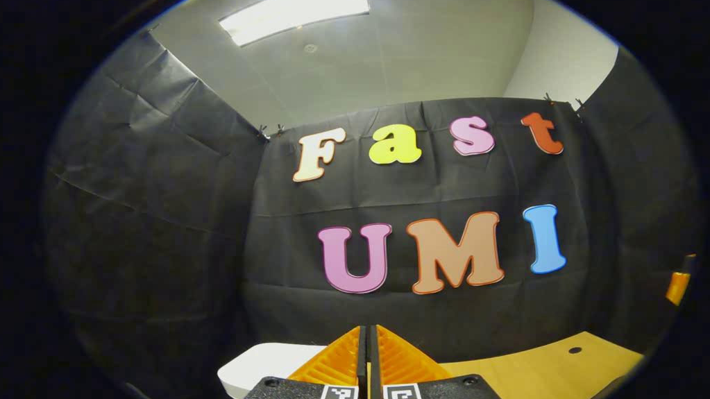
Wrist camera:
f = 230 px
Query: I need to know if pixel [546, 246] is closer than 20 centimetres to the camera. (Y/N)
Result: N
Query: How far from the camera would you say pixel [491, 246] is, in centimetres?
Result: Looks like 63.9 centimetres.
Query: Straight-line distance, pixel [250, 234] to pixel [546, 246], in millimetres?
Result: Somewhere around 1257 millimetres.
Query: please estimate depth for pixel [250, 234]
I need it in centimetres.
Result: Looks like 96.6 centimetres.
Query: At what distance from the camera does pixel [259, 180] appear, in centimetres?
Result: Estimated at 108.3 centimetres.
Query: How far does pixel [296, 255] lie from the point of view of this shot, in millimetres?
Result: Close to 896 millimetres.
